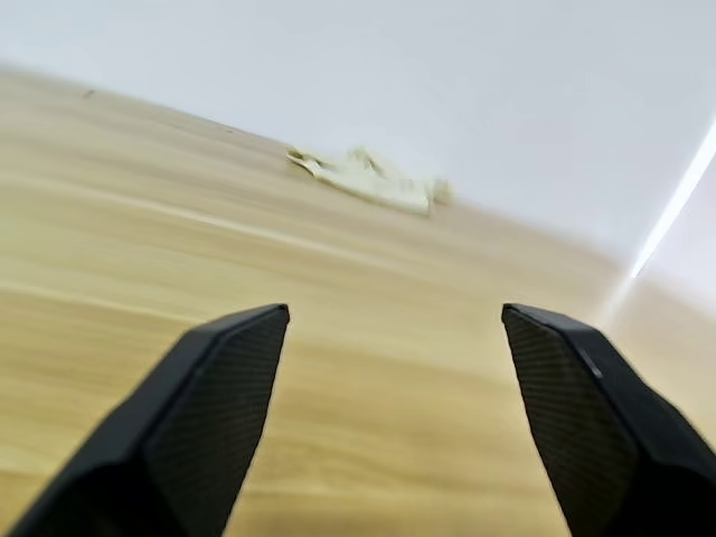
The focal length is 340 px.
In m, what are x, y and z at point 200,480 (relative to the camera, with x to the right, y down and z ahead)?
(-0.028, 0.034, 0.059)

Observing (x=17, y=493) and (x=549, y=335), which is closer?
(x=549, y=335)

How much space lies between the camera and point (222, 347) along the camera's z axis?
6.5cm

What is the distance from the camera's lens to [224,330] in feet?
0.227

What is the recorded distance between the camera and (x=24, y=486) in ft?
0.332

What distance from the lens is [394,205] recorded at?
1.681 feet

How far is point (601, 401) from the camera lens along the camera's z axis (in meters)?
0.058

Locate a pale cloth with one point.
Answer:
(369, 178)

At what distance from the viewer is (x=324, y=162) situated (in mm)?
536

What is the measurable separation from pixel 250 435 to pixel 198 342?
29mm

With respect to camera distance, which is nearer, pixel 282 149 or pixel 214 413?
pixel 214 413

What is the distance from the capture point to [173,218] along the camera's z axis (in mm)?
251

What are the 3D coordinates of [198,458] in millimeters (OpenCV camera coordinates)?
(-28, 29, 59)

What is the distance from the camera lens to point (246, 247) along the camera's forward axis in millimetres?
250

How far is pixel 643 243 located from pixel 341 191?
0.704 m

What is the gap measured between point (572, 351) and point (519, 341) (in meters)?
0.023

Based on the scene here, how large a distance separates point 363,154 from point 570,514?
0.576m
